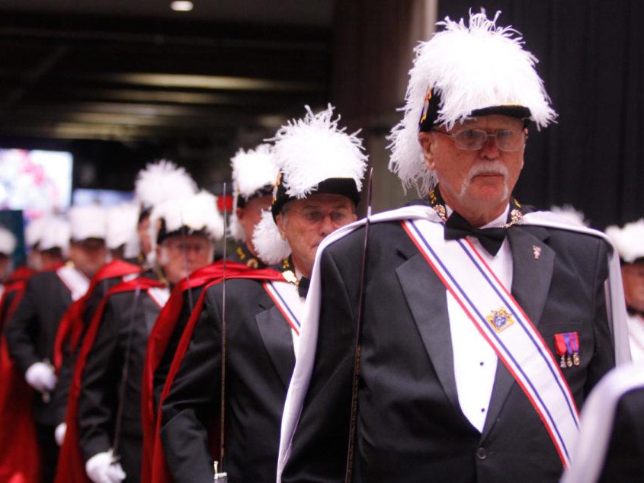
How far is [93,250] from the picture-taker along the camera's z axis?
749cm

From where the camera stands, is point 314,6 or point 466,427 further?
point 314,6

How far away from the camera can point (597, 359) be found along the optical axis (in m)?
2.48

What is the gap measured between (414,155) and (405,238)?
27 cm

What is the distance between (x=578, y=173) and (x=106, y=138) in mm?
13405

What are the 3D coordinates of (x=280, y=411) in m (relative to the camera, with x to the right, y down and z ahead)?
(-0.12, 0.47, 3.20)

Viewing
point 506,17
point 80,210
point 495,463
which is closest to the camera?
point 495,463

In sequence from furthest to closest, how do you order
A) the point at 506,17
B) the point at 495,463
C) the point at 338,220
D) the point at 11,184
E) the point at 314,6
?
the point at 11,184
the point at 314,6
the point at 506,17
the point at 338,220
the point at 495,463

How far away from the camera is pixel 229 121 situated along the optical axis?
16.3 metres

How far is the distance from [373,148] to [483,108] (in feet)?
14.0

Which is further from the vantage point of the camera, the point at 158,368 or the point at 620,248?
the point at 620,248

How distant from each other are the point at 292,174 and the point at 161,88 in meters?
10.6

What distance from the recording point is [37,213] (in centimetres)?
1411

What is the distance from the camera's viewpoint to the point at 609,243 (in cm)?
260

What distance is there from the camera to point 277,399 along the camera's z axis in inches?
127

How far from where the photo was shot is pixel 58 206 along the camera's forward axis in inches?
597

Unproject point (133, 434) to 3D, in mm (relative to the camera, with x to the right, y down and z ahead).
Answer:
(-772, 793, 4715)

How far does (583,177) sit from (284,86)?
752 cm

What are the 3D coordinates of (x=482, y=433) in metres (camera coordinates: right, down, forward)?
(0.32, 0.39, 2.32)

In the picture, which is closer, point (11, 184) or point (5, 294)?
point (5, 294)

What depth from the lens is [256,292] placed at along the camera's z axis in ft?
11.3

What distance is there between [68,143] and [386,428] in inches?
620

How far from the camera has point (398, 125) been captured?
9.55ft
